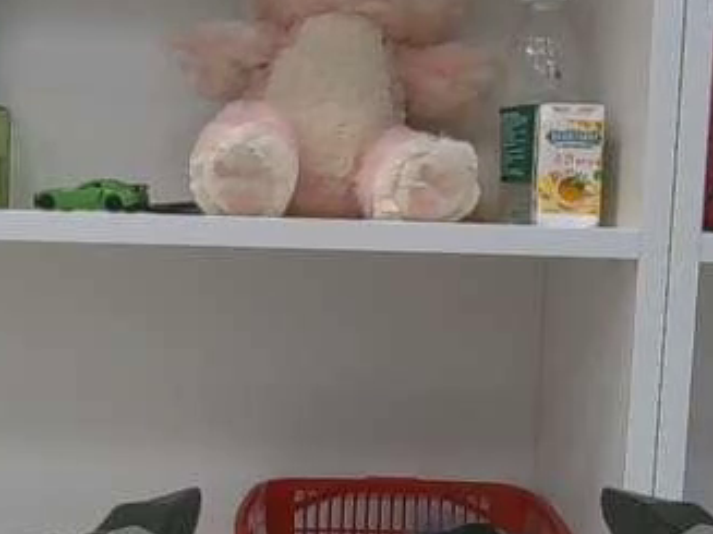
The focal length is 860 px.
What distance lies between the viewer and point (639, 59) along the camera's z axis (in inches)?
21.07

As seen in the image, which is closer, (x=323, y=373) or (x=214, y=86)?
(x=214, y=86)

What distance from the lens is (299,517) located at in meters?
0.750

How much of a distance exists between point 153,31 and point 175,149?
3.98 inches

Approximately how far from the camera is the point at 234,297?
0.758 m

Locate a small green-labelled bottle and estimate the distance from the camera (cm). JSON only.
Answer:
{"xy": [548, 99], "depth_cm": 60.4}

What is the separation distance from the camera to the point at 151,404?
0.761 meters

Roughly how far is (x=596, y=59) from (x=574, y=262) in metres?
0.153

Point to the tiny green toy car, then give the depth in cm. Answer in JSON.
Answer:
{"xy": [94, 195], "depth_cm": 61.2}

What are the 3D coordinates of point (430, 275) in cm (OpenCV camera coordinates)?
(6.5, 0.9, 75.9)

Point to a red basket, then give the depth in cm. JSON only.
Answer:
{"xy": [406, 528], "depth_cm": 75.4}

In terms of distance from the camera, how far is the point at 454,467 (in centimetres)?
77.1

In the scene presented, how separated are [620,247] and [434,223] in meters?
0.115

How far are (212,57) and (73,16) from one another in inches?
7.19

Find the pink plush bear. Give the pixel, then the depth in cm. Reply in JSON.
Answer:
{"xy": [328, 44], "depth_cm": 63.9}

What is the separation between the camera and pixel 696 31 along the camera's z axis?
51.5 cm

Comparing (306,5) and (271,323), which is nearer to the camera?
(306,5)

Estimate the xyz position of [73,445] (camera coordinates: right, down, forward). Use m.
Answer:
(-0.255, 0.161, 0.762)

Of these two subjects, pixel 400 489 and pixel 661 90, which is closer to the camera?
pixel 661 90

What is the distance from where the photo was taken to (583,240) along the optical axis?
52.3 centimetres

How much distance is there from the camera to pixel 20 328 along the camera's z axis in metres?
0.755
